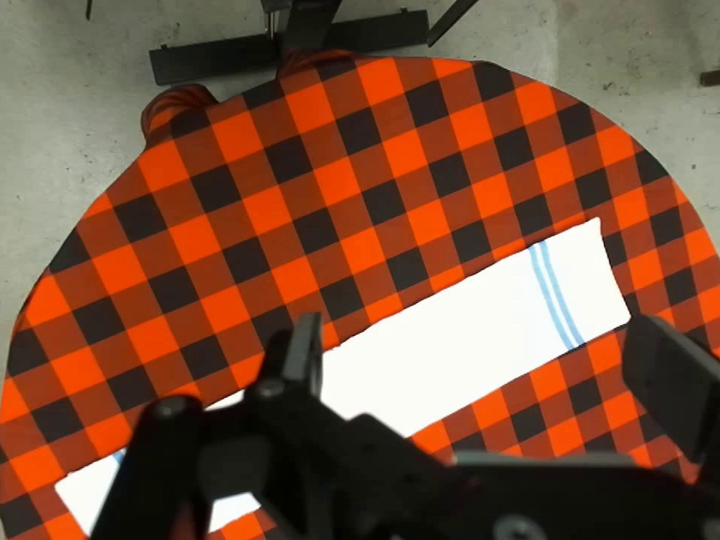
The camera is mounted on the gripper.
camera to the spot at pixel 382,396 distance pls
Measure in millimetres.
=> 644 millimetres
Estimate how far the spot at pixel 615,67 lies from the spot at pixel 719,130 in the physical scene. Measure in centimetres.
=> 38.4 centimetres
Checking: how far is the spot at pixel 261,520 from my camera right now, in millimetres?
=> 647 millimetres
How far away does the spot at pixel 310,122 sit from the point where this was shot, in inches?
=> 23.4 inches
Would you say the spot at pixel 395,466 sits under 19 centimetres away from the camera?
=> yes
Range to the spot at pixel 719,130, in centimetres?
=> 157.0 centimetres
